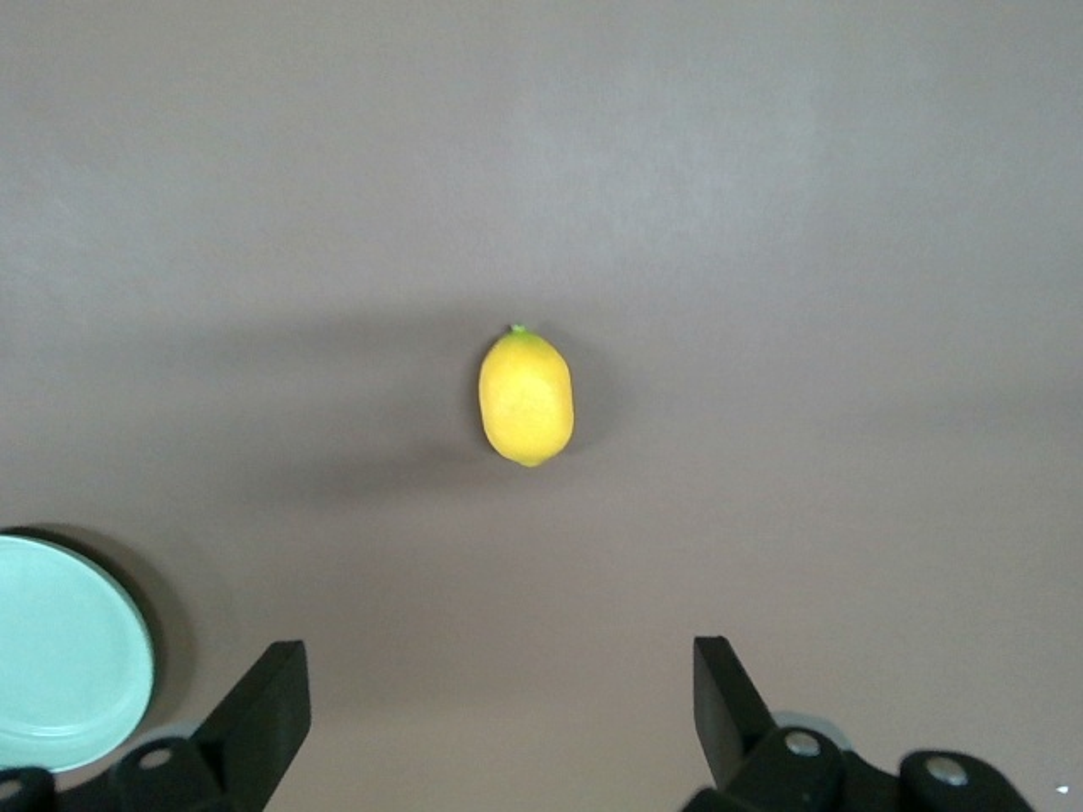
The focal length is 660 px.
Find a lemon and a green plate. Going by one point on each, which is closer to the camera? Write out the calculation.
Lemon: pixel (525, 395), depth ≈ 40.6 cm
Green plate: pixel (68, 652), depth ≈ 50.1 cm
Depths: 40.6 < 50.1
Closer: lemon
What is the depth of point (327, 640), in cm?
50.9
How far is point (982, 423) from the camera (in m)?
0.470
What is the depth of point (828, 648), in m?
0.514
